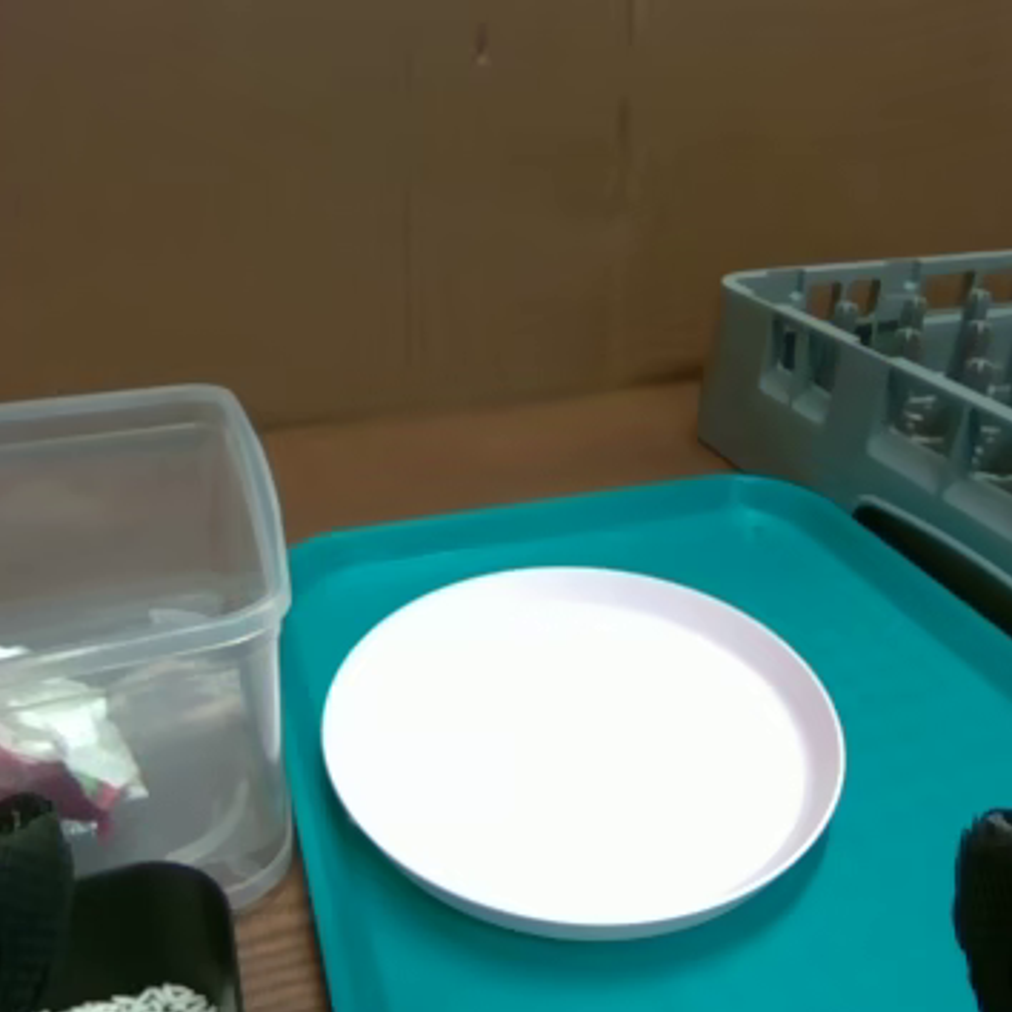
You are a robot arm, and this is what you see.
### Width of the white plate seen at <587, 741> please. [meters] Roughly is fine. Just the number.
0.18

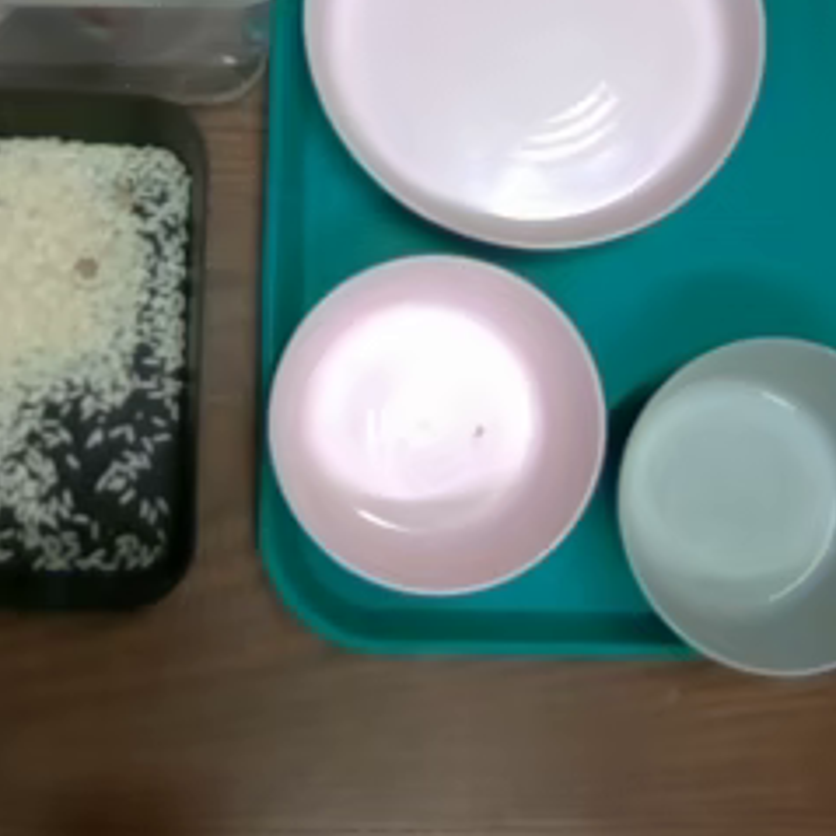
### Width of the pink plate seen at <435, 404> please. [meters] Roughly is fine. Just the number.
0.12

